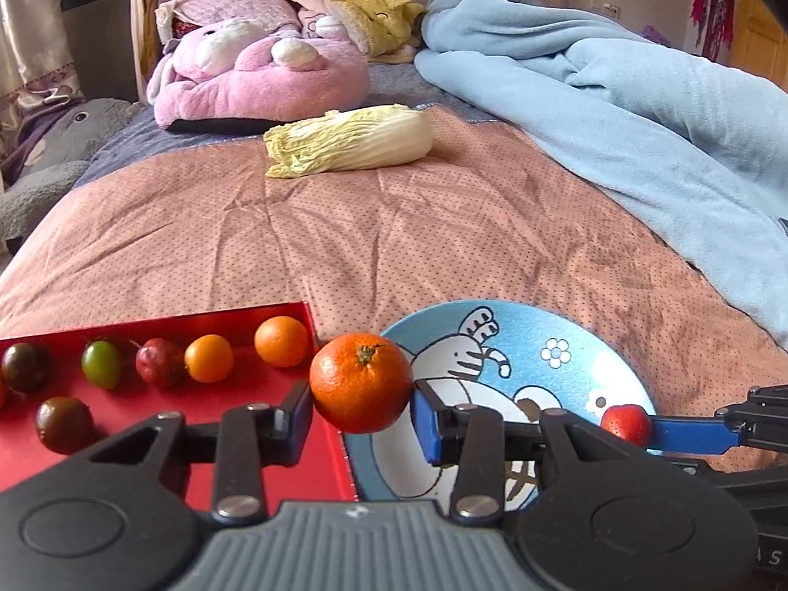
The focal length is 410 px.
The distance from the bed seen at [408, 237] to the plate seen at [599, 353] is 20.4cm.
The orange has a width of 3.8cm.
